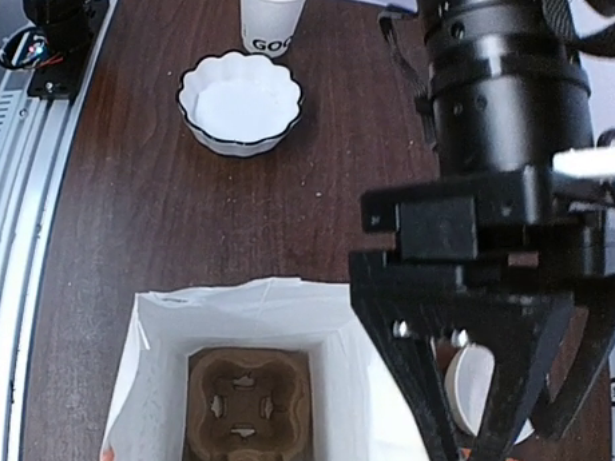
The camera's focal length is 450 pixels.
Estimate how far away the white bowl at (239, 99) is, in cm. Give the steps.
Actual size ≈ 13.6 cm
Edges: (177, 98), (300, 111)
Size in pixels = √((300 - 177)² + (111 - 98)²) = 124 px
Depth = focal length × actual size / size in pixels = 450 × 13.6 / 124 = 49.4 cm
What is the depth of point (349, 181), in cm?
50.0
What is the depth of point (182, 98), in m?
0.471
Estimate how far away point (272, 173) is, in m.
0.494
